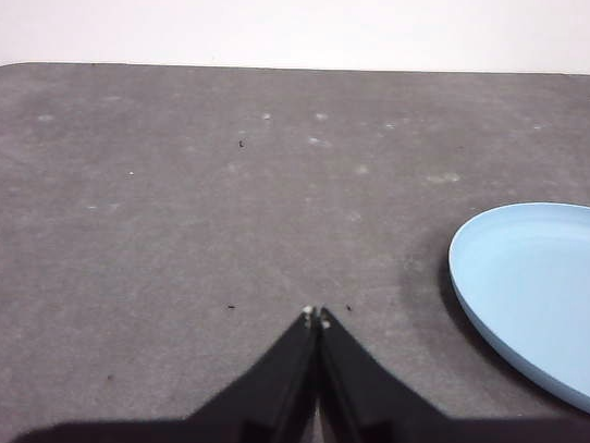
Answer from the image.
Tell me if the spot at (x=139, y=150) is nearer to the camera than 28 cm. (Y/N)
N
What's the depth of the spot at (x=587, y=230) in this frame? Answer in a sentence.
I'd estimate 36.2 cm.
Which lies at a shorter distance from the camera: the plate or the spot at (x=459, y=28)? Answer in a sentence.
The plate is closer to the camera.
